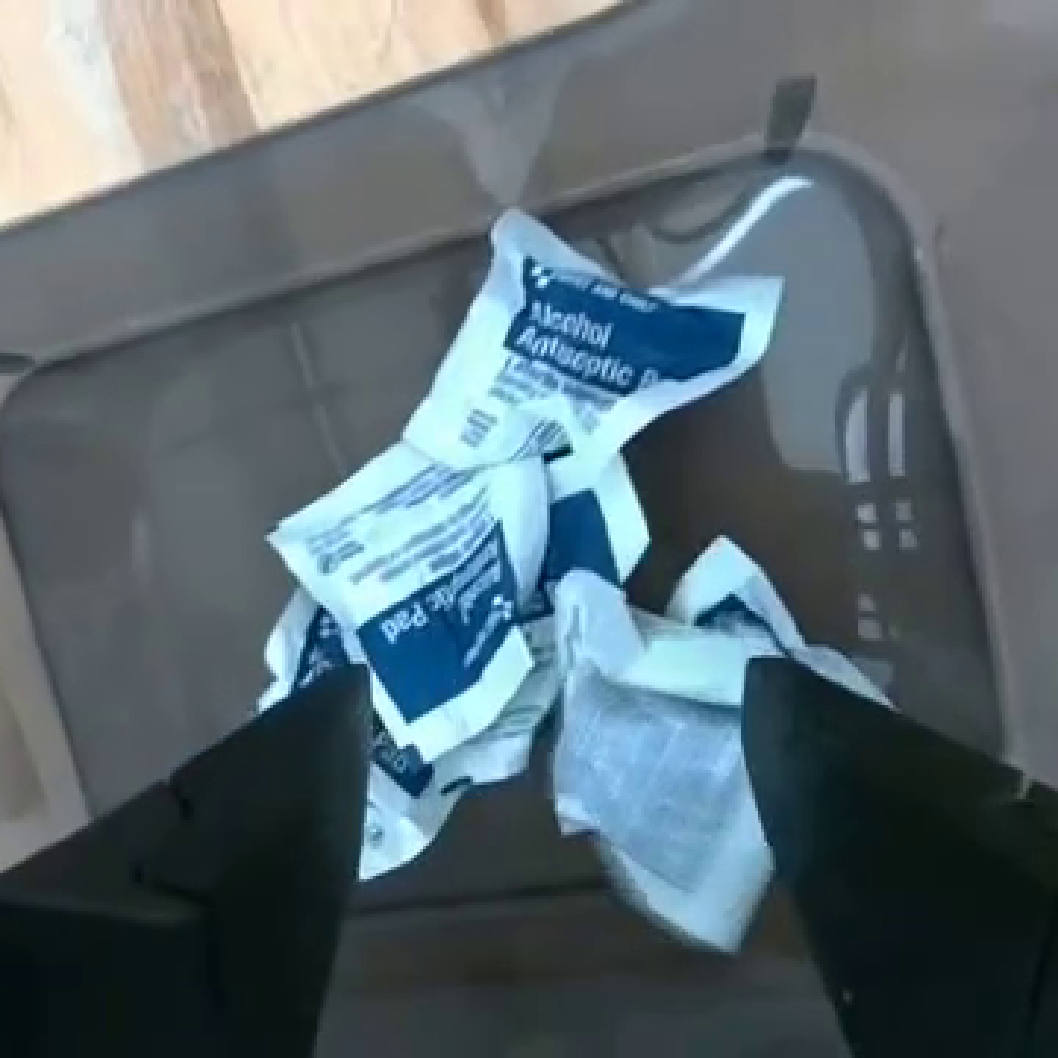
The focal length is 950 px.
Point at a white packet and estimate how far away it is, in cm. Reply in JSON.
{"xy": [409, 548], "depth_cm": 15.9}
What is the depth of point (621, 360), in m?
0.146
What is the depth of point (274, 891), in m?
0.070
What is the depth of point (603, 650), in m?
0.138
